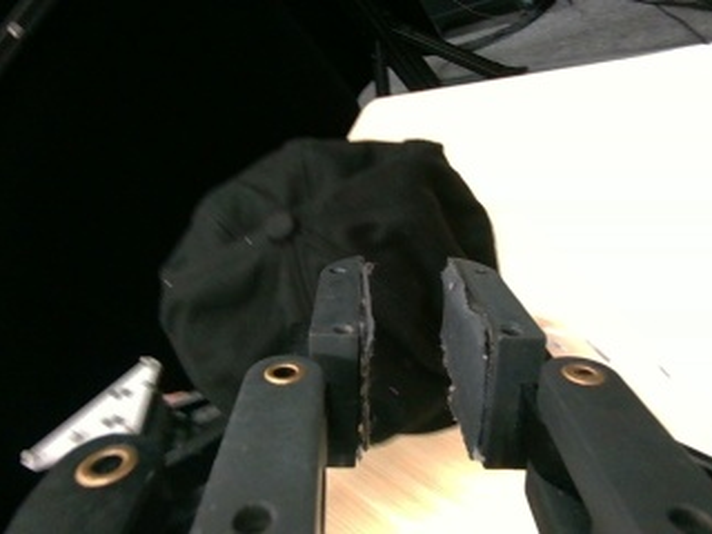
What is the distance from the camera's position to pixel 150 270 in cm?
127.5

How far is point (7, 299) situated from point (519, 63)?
1.62 metres

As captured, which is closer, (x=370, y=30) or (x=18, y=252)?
(x=18, y=252)

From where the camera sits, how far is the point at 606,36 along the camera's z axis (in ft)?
4.70

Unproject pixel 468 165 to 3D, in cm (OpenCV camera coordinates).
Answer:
(12.8, -11.5, 54.8)

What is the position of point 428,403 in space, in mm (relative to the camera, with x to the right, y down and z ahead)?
(45, 85, 300)

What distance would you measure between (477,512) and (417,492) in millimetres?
57

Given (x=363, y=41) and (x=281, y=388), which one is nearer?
(x=281, y=388)

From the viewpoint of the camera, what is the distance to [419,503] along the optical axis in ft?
1.32

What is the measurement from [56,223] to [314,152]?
1023mm

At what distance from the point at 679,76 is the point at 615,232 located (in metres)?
0.16

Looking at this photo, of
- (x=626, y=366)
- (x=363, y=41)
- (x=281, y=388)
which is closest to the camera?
(x=281, y=388)

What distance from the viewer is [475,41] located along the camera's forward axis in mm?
1755

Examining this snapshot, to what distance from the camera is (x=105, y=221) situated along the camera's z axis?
3.882 ft

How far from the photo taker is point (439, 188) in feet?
1.02

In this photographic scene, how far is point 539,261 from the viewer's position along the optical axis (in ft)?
1.42

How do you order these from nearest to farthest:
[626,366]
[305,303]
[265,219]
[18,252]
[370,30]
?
[305,303] < [265,219] < [626,366] < [18,252] < [370,30]

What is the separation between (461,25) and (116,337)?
1.56 meters

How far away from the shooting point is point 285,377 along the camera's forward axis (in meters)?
0.07

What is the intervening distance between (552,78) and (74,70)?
1.04m

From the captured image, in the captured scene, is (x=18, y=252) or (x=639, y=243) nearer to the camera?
(x=639, y=243)

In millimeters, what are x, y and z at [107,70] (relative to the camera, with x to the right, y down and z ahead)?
(-576, -457, 1123)

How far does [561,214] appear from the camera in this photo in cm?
44.0
